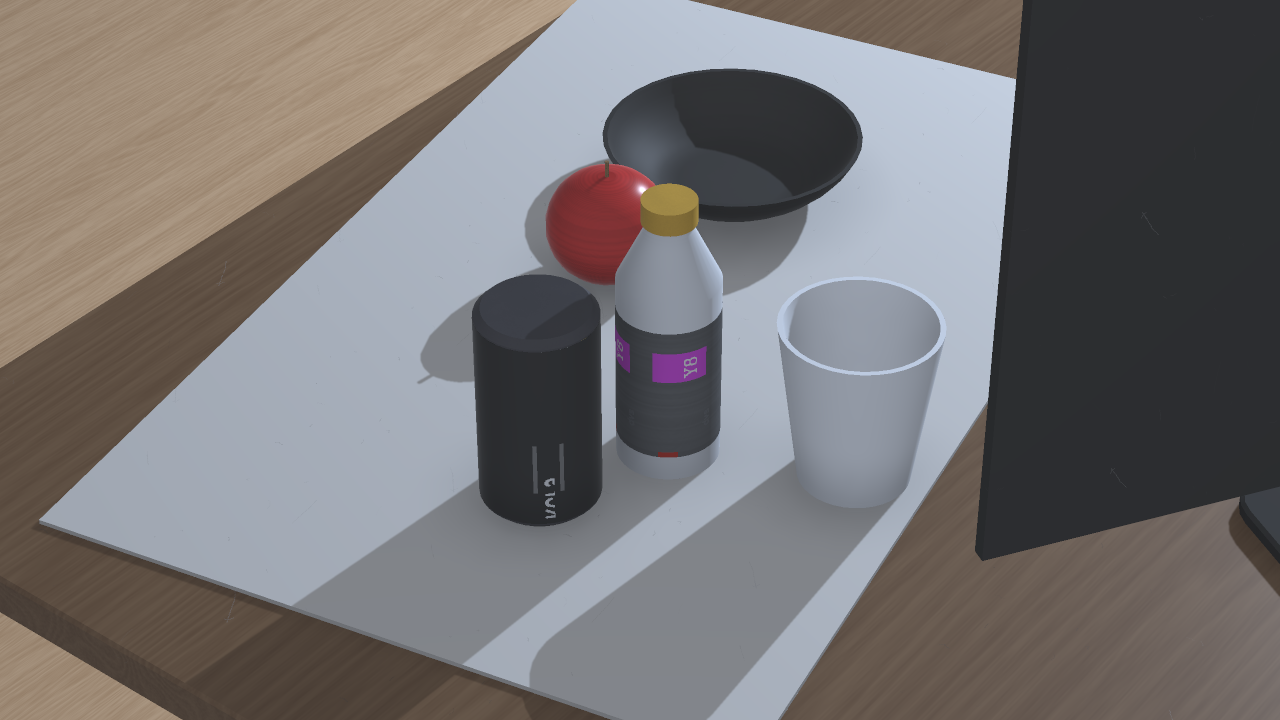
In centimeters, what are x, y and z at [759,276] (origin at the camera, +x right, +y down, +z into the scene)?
(7.1, -4.9, 172.3)

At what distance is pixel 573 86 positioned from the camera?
189.8 centimetres

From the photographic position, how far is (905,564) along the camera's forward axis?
4.971ft

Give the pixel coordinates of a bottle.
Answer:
(668, 341)

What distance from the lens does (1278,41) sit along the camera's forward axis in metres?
1.270

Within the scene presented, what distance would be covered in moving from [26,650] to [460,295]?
91.5 cm

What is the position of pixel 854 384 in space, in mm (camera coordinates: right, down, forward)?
(110, 13, 1485)

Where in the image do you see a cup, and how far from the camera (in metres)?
(854, 410), 1.497 metres

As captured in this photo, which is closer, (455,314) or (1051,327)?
(1051,327)

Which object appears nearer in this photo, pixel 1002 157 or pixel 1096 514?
pixel 1096 514

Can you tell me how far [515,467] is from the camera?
151.0 centimetres

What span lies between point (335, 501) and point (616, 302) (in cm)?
18.6

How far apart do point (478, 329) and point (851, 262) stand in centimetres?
33.4

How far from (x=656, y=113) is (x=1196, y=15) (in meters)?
0.627

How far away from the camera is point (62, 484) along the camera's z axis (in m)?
1.569

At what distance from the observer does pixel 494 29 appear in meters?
3.318

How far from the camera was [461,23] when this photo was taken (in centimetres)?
332.9

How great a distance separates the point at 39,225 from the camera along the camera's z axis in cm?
299.4

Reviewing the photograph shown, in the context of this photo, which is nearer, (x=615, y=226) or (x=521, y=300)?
(x=521, y=300)
